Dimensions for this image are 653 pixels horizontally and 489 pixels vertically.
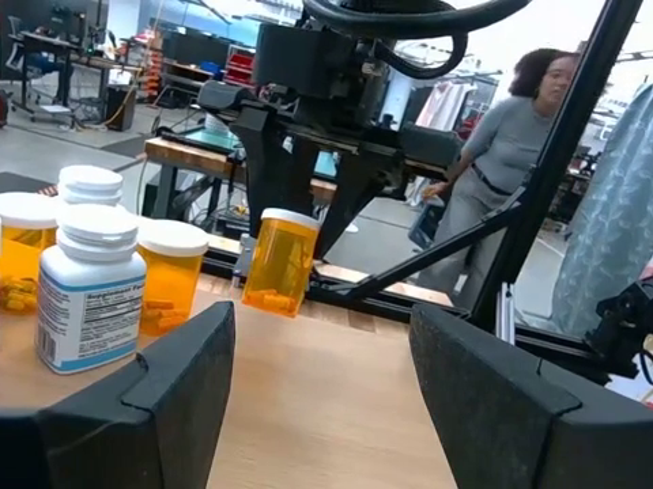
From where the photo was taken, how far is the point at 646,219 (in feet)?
8.042

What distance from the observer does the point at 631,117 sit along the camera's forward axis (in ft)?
8.912

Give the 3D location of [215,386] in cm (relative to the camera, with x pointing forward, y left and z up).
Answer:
(8.5, 2.2, -2.8)

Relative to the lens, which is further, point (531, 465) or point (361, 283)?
point (361, 283)

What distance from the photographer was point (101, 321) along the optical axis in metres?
0.225

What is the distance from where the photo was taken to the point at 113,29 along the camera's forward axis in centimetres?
461.2

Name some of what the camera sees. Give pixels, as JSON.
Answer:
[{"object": "orange bottle", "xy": [278, 261]}, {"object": "person", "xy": [506, 150]}]

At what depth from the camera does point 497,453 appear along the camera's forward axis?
2.88 inches

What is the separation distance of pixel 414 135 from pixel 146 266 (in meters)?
0.188

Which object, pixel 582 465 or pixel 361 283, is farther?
pixel 361 283

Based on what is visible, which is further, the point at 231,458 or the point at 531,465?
the point at 231,458

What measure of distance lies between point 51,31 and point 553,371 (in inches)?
224.17

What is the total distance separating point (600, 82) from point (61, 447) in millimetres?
736

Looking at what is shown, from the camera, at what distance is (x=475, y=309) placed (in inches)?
28.92

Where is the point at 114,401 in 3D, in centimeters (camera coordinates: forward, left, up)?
(5.8, 2.9, -2.1)

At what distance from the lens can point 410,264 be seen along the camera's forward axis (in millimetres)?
695

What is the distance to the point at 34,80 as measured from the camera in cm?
457.6

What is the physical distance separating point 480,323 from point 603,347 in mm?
234
